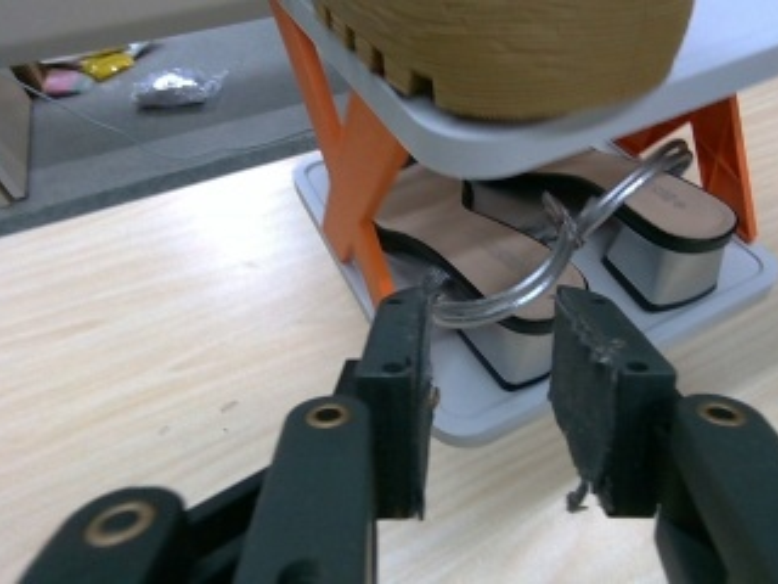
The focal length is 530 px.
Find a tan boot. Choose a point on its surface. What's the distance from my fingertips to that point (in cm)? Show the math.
Where the fingertips would meet: at (493, 327), depth ≈ 11.4 cm
Tan boot: at (511, 59), depth ≈ 12.5 cm
Forward = object depth - fingertip depth = 12.5 - 11.4 = 1.1 cm
Right of the fingertips ≈ 0.5 cm
Down from the fingertips ≈ -6.3 cm
Total distance = sqrt(forward^2 + right^2 + down^2) = sqrt(1.1^2 + 0.5^2 + (-6.3)^2) = 6.4 cm
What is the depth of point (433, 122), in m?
0.137
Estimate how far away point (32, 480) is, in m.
0.251
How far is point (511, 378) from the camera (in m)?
0.265
